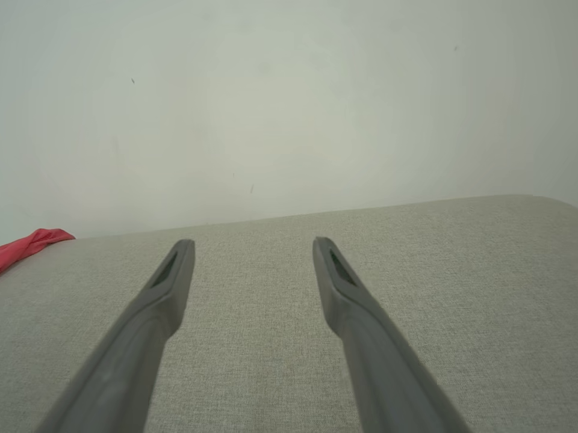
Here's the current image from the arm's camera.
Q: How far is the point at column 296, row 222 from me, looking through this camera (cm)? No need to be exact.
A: The camera is 45 centimeters from the point at column 296, row 222.
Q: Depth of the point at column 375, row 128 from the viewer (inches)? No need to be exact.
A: It's roughly 23 inches from the lens.
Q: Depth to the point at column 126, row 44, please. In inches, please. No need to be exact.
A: About 21 inches.
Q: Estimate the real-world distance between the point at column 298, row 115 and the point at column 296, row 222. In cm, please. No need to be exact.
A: The distance is about 23 centimeters.
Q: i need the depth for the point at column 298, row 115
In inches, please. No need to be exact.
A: It's roughly 22 inches from the lens.
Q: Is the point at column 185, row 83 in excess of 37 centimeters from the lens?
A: yep
